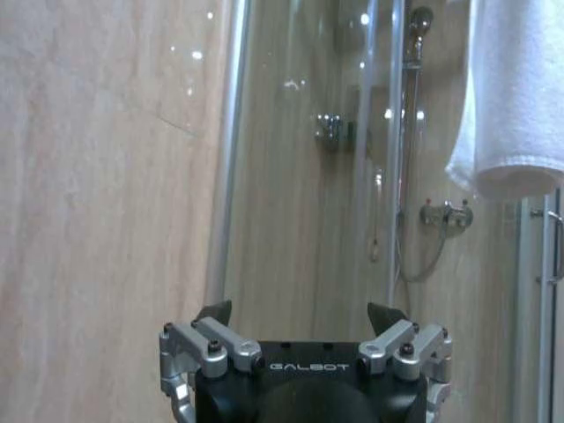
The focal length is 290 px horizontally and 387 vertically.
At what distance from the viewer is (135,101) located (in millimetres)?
561

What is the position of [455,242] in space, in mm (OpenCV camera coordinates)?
(724, 88, 1229)

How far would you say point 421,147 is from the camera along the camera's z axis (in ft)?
4.281

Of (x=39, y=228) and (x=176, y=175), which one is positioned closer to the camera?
(x=39, y=228)

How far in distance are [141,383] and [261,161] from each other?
465mm

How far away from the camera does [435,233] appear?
1.257 metres

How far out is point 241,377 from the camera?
11.7 cm

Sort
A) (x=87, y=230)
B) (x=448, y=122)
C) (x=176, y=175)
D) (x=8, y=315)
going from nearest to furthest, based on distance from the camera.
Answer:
1. (x=8, y=315)
2. (x=87, y=230)
3. (x=176, y=175)
4. (x=448, y=122)

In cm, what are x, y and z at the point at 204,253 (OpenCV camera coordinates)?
(-21.2, 7.3, 73.4)

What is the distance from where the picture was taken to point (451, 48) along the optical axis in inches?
50.24

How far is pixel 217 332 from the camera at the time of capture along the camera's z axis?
136mm

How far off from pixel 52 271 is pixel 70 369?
0.431 ft

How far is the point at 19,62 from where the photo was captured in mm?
410

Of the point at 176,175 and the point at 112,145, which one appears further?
the point at 176,175

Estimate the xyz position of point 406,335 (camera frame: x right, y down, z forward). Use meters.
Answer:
(0.057, 0.043, 0.135)

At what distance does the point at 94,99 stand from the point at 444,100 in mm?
1339

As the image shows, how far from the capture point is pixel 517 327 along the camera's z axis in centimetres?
111.5

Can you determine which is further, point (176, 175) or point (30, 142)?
point (176, 175)

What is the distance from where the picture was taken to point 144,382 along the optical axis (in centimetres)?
60.4

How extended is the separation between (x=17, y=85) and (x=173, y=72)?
284 mm

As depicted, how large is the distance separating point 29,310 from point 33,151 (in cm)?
17.9

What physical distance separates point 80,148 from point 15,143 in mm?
83

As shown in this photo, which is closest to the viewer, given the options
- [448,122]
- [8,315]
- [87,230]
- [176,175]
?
[8,315]
